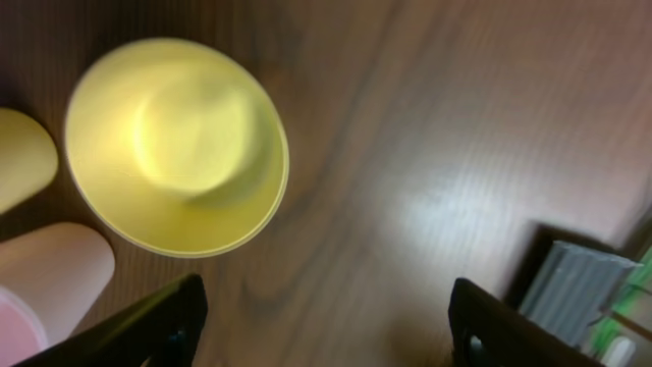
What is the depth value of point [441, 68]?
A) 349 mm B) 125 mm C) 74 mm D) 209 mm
D) 209 mm
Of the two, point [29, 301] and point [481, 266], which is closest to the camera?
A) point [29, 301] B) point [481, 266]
A) point [29, 301]
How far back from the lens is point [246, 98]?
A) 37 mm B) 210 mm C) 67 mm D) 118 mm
B) 210 mm
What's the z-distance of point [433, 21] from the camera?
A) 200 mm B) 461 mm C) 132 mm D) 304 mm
A) 200 mm
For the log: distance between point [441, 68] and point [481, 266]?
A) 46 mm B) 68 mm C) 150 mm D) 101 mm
C) 150 mm
